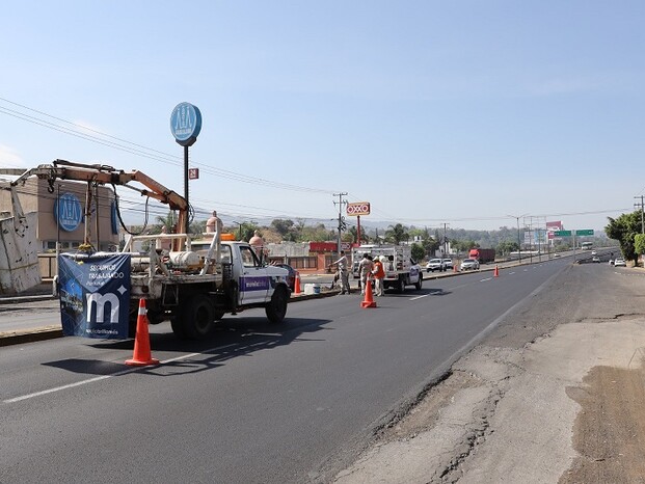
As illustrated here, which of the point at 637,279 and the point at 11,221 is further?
the point at 637,279

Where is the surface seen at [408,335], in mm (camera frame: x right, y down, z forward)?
(1864, 2035, 13146)

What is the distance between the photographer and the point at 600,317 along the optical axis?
55.1ft

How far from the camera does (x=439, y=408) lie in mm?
7071

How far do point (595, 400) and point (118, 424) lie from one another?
18.3 feet

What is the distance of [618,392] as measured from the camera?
7.89 m

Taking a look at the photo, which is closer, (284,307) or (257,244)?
(284,307)

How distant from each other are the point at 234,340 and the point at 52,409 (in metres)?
5.55

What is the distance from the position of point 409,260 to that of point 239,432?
24556 millimetres

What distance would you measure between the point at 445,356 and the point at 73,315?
6565 mm

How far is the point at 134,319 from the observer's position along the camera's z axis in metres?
11.6

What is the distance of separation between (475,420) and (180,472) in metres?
3.27

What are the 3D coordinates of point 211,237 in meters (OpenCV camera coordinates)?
(-2.60, -0.11, 14.16)

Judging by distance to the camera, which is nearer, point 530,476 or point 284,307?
point 530,476

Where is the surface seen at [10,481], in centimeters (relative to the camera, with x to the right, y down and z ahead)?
(-242, 186, 468)

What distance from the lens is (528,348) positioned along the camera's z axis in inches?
452

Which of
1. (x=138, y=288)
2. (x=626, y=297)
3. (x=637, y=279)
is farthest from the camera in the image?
(x=637, y=279)

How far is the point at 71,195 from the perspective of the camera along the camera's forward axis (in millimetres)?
42836

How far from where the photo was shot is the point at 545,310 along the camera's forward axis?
1901 centimetres

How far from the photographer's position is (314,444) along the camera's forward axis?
568 centimetres

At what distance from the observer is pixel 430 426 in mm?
6326

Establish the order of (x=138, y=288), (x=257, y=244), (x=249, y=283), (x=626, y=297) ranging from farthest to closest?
(x=257, y=244) → (x=626, y=297) → (x=249, y=283) → (x=138, y=288)

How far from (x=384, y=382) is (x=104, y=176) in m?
7.63
